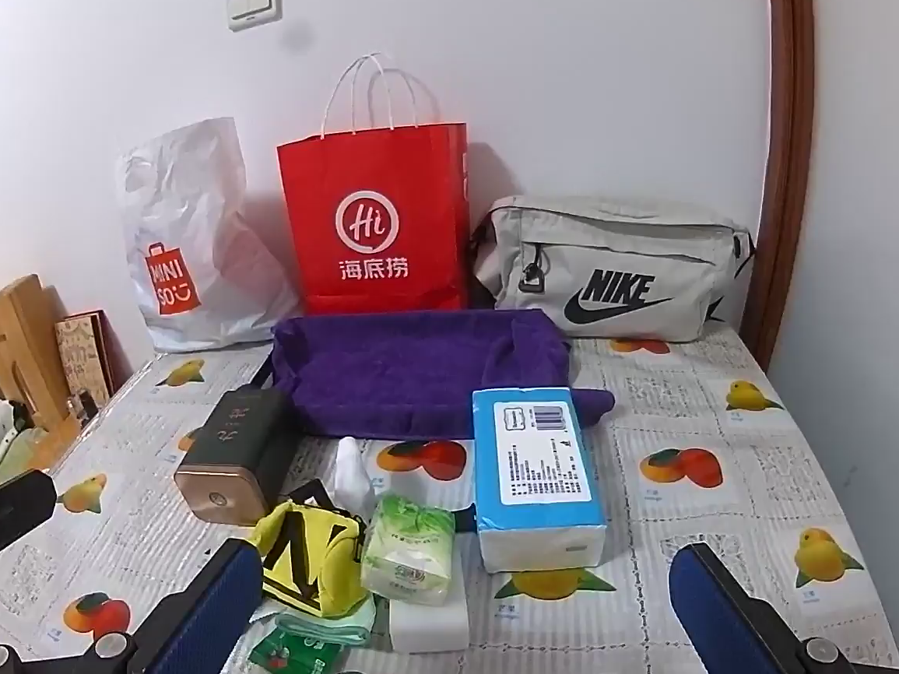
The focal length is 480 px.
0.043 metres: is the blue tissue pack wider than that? Yes.
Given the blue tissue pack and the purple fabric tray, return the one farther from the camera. The purple fabric tray.
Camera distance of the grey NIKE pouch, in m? 0.568 metres.
